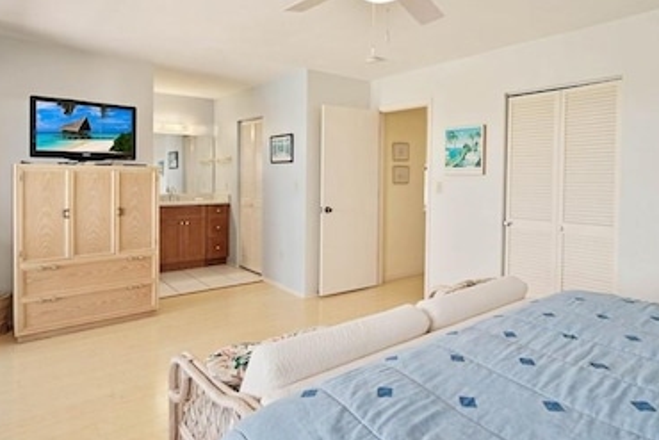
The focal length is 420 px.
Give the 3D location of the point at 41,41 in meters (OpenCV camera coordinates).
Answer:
(-2.36, -1.51, 3.59)

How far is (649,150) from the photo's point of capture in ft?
8.37

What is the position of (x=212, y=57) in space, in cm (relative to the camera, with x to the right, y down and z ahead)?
(-105, -152, 386)

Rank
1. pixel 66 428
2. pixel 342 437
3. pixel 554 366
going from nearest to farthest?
1. pixel 342 437
2. pixel 554 366
3. pixel 66 428

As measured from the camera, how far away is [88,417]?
2433 mm

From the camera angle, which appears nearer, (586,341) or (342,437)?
(342,437)

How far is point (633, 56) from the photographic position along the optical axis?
8.40 feet

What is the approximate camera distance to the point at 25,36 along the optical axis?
3446mm

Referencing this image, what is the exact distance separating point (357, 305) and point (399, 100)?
7.12 ft

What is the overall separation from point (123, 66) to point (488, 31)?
330 cm

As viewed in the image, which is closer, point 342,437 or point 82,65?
point 342,437

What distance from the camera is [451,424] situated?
112cm

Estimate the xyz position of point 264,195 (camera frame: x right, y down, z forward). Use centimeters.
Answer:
(-75, -34, 521)

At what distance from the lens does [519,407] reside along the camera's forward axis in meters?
1.18

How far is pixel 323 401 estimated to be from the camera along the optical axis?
1226 millimetres

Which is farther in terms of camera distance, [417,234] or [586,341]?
[417,234]

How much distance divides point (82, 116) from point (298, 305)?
2.60 metres

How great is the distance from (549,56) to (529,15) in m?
0.58

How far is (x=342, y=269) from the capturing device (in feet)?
15.1

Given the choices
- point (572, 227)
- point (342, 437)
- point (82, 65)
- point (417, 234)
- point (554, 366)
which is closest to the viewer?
point (342, 437)

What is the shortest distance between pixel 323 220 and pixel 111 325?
2060mm

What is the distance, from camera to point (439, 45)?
3.29m

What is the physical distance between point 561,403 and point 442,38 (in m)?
2.75
